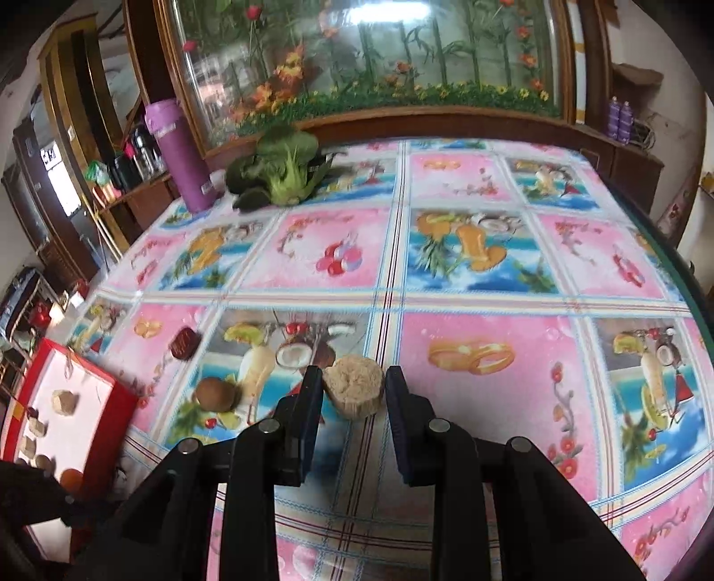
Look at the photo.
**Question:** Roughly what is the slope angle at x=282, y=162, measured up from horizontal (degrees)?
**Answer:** 65°.

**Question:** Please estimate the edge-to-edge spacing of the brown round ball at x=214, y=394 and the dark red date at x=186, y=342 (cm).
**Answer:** 5 cm.

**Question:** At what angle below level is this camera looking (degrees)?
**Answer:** 44°.

